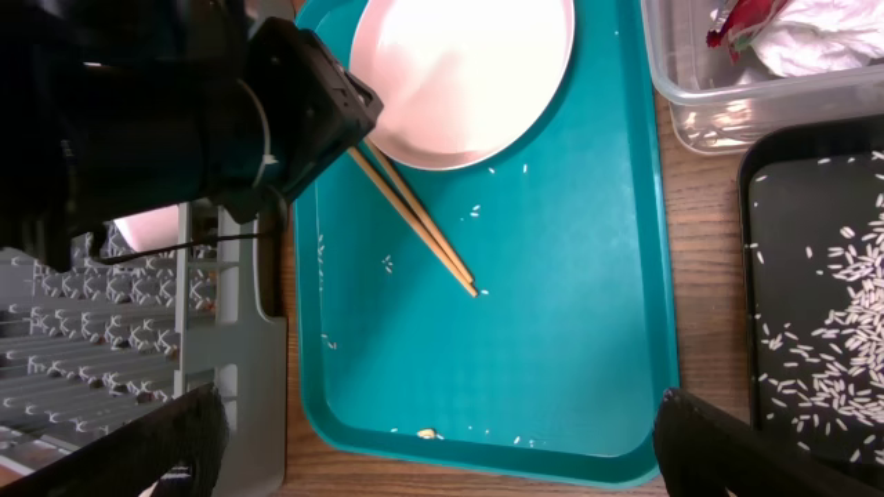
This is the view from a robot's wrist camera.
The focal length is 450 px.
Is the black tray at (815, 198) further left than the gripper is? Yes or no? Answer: No
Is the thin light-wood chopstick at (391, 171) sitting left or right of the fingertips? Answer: That's left.
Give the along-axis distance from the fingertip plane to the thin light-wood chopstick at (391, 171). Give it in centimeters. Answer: Approximately 29.7 centimeters.
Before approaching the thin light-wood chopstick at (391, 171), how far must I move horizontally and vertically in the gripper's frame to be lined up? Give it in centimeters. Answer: The gripper should go 4.1 centimeters to the left and 2.8 centimeters down.
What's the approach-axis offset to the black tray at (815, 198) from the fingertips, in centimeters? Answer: About 16.8 centimeters, forward only.
